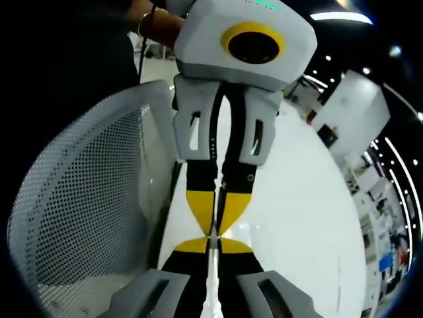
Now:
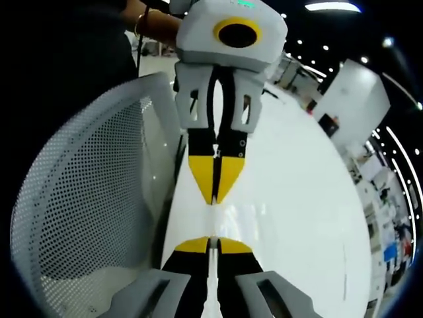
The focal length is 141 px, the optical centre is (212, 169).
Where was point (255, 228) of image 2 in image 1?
[249, 240]
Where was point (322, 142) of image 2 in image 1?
[321, 154]
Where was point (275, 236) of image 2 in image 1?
[269, 248]
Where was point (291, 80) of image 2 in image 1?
[292, 89]
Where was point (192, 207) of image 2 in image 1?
[187, 217]
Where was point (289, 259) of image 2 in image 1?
[282, 270]
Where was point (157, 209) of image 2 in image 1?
[154, 215]
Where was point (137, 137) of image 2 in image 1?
[135, 145]
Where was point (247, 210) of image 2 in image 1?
[242, 222]
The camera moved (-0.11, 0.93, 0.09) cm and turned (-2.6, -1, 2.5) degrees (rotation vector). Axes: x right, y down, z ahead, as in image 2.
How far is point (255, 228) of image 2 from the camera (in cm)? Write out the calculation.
In image 1: (249, 240)
Lens distortion: too large to triangulate
Estimated depth ≈ 23.8 cm
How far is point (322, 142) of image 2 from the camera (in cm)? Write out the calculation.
In image 1: (321, 154)
Lens distortion: too large to triangulate
Estimated depth ≈ 75.5 cm
